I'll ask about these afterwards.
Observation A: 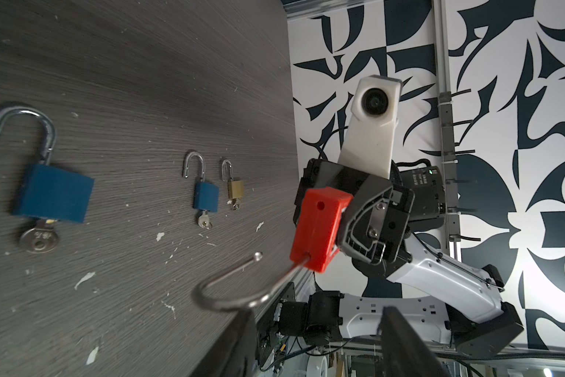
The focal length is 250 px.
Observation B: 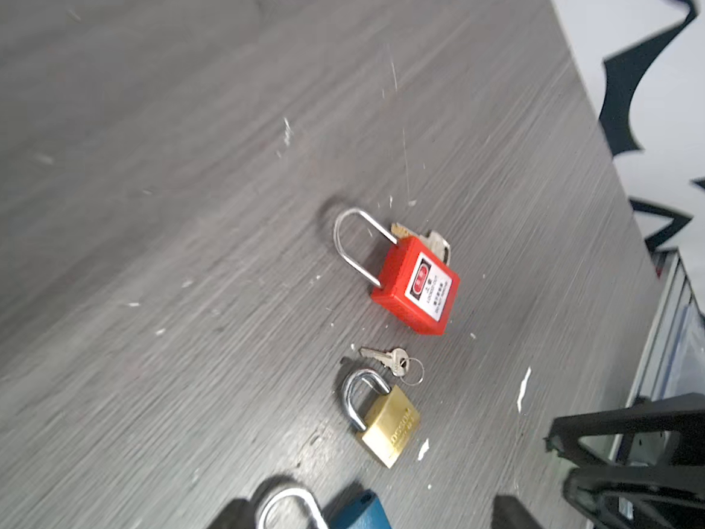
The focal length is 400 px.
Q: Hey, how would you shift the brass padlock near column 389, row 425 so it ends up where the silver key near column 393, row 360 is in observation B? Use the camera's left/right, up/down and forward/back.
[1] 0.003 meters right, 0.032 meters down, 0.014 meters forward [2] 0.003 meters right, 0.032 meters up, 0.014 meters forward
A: [2]
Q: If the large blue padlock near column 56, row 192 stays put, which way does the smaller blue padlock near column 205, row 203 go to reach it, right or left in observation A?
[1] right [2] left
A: [2]
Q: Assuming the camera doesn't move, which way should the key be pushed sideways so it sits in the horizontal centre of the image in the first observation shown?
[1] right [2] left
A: [1]
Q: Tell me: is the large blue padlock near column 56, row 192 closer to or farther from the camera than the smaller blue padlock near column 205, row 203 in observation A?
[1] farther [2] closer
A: [2]
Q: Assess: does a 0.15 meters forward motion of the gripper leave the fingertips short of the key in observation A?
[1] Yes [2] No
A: [2]
